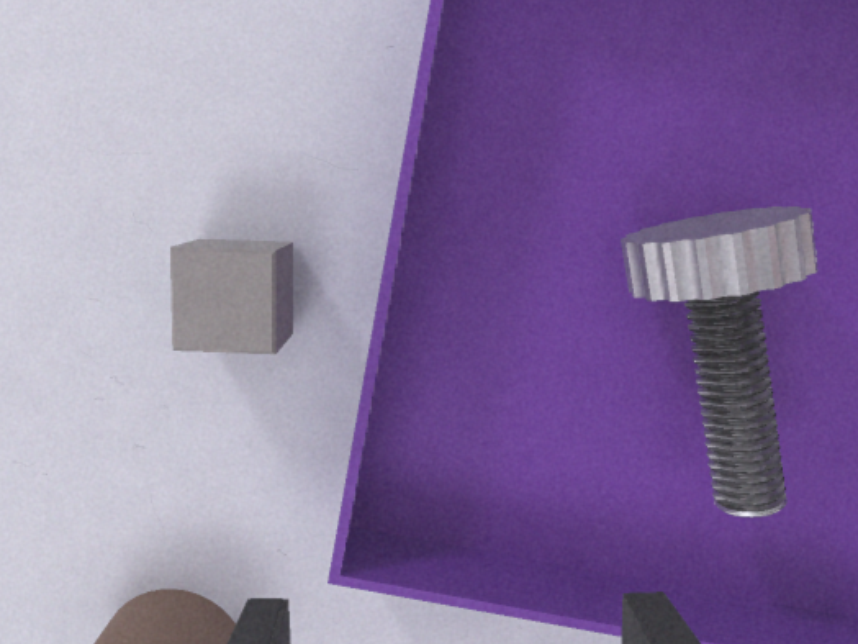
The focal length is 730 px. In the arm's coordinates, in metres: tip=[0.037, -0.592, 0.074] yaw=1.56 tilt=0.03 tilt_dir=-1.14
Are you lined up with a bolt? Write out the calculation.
Bolt: at (729, 331)
Where the gripper would land: (446, 491)
Error right in the image ≈ 0.076 m
Error up in the image ≈ 0.060 m
Image right, in the arm's axes = (cos(yaw), sin(yaw)) = (cos(1.56), sin(1.56)) = (0.011, 1.000)
Image up, in the arm's axes = (-sin(yaw), cos(yaw)) = (-1.000, 0.011)
Move = error right × image right + error up × image up = 0.076 × (0.011, 1.000) + 0.060 × (-1.000, 0.011) = (-0.059, 0.077) m
Goal = tip + move = (0.037, -0.592) + (-0.059, 0.077) = (-0.022, -0.515) m
Length of the move = √((-0.059)² + 0.077²) = 0.097 m
Lined up (within 0.02 m)? 0.097 ≥ 0.02, so no
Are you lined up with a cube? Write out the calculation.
Cube: at (231, 295)
Where the gripper would land: (446, 491)
Error right in the image ≈ -0.060 m
Error up in the image ≈ 0.070 m
Image right, in the arm's axes = (cos(yaw), sin(yaw)) = (cos(1.56), sin(1.56)) = (0.011, 1.000)
Image up, in the arm's axes = (-sin(yaw), cos(yaw)) = (-1.000, 0.011)
Move = error right × image right + error up × image up = -0.060 × (0.011, 1.000) + 0.070 × (-1.000, 0.011) = (-0.071, -0.059) m
Goal = tip + move = (0.037, -0.592) + (-0.071, -0.059) = (-0.034, -0.651) m
Length of the move = √((-0.071)² + (-0.059)²) = 0.092 m
Lined up (within 0.02 m)? 0.092 ≥ 0.02, so no
